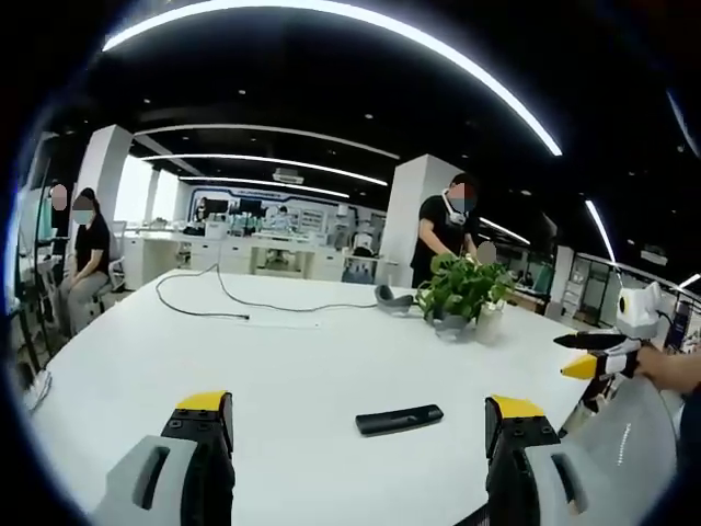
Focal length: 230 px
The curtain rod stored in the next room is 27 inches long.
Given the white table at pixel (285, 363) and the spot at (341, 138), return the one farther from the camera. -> the spot at (341, 138)
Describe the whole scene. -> A large white table stands in a bright, open office or lab with a black ceiling and long strip lights. A black object, a cable and some leafy greenery are on the table, and gripper jaws with yellow tips show at the bottom. People are standing and sitting in the room beyond.
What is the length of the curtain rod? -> 27 inches
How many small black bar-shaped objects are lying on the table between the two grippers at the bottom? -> There is one black bar-shaped object.
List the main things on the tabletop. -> A black bar-shaped object, a cable, green leafy plants and grey curved objects.
